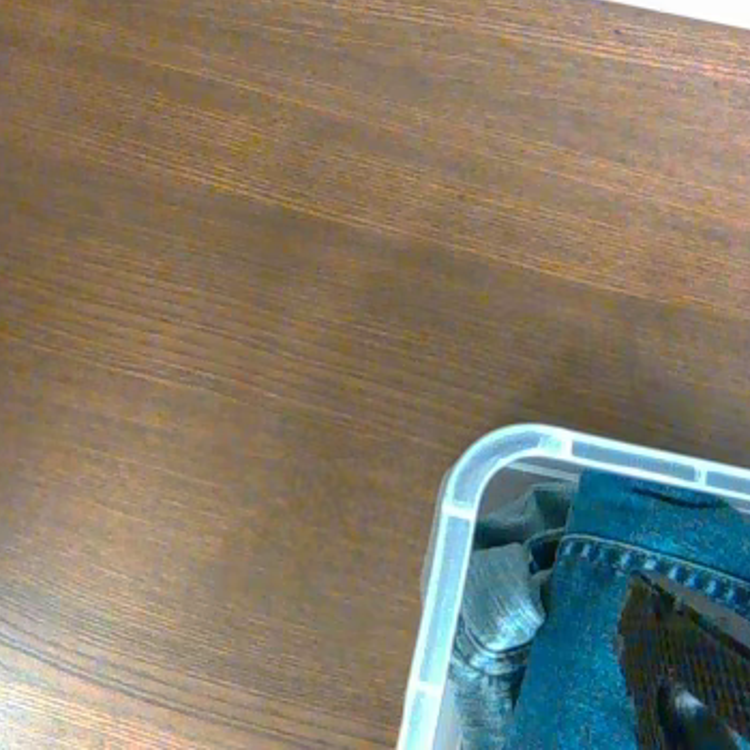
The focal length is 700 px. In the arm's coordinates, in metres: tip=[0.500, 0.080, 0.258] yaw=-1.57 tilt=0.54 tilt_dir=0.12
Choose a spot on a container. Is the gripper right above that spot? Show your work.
Container: pixel (528, 453)
Going straight down, the gripper lands at: (321, 474)
Error right in the picture ≈ 0.069 m
Error up in the picture ≈ 0.017 m
Picture right, in the arm's axes = (cos(yaw), sin(yaw)) = (cos(-1.57), sin(-1.57)) = (0.001, -1.000)
Picture up, in the arm's axes = (-sin(yaw), cos(yaw)) = (1.000, 0.001)
Move = error right × picture right + error up × picture up = 0.069 × (0.001, -1.000) + 0.017 × (1.000, 0.001) = (0.017, -0.069) m
Goal = tip + move = (0.500, 0.080) + (0.017, -0.069) = (0.517, 0.011) m
Length of the move = √(0.017² + (-0.069)²) = 0.071 m
Lined up (within 0.02 m)? 0.071 ≥ 0.02, so no
